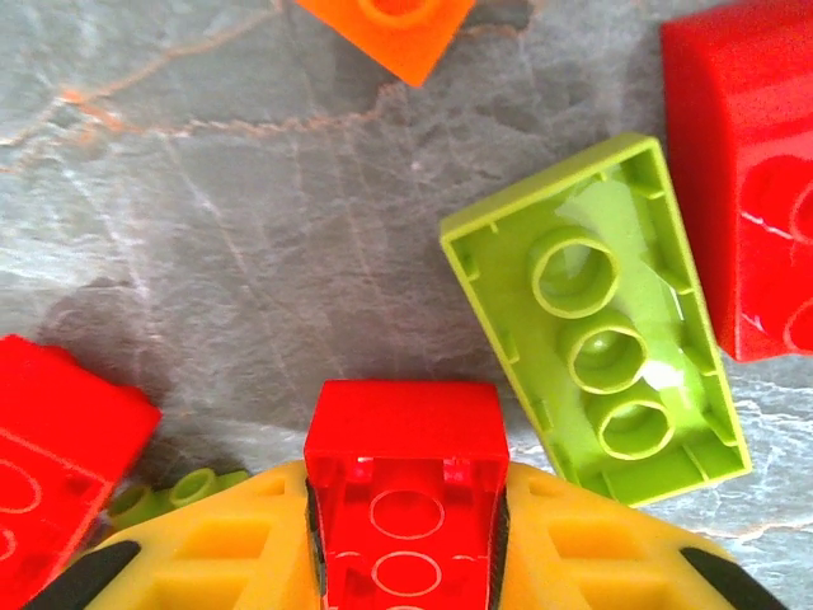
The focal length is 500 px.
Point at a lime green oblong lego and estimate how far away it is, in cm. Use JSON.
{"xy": [593, 324], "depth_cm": 7.9}
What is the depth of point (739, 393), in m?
0.097
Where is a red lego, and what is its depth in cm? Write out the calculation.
Location: (407, 440)
Edge pixels: (313, 494), (503, 494)
Span in the image = 503 - 313 = 190 px
Physical span ~ 3.1 cm
Distance from the camera = focal length * physical span / span in the image = 500 * 3.1 / 190 = 8.2 cm
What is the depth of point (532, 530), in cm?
6.8
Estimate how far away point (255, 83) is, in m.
0.077
